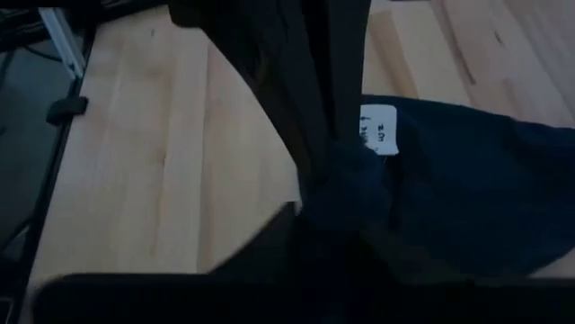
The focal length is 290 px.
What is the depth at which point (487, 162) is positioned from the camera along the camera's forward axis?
22.7 cm

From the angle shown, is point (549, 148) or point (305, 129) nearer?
point (305, 129)

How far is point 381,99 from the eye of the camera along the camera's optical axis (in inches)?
11.21

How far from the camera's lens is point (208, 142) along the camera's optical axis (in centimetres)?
31.7

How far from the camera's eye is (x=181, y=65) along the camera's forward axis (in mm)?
376

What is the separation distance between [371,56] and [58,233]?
1.287 feet

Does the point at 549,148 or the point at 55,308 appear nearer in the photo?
the point at 55,308

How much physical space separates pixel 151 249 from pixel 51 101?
0.965 feet

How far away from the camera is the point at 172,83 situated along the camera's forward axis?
36.7 cm

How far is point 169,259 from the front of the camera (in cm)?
27.5

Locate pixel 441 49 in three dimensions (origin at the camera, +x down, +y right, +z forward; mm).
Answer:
(-116, 156, 294)

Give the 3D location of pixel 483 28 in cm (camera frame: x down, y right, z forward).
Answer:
(-13.6, 19.7, 29.1)

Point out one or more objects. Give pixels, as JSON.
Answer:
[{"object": "white label", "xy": [377, 128]}]

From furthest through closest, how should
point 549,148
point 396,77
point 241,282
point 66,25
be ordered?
1. point 66,25
2. point 396,77
3. point 549,148
4. point 241,282

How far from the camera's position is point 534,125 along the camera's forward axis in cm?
23.1

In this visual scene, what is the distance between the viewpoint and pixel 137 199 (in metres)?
0.31

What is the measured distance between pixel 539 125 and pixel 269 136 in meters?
0.23

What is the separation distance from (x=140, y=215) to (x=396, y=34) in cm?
33.4
